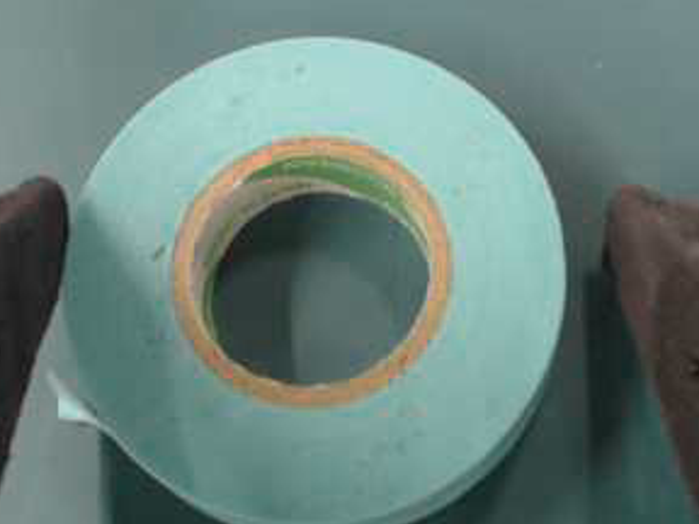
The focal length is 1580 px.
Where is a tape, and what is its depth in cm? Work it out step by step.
Position in the image: (362, 454)
Opposite edges: (69, 258), (558, 319)
Apparent size = sqrt((558 - 69)^2 + (319 - 258)^2) = 493 px
True size: about 5.2 cm
Distance = focal length * true size / apparent size = 1580 * 5.2 / 493 = 16.7 cm
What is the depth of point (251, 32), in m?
0.190
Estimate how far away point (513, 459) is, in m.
0.168
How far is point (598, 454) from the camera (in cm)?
16.7
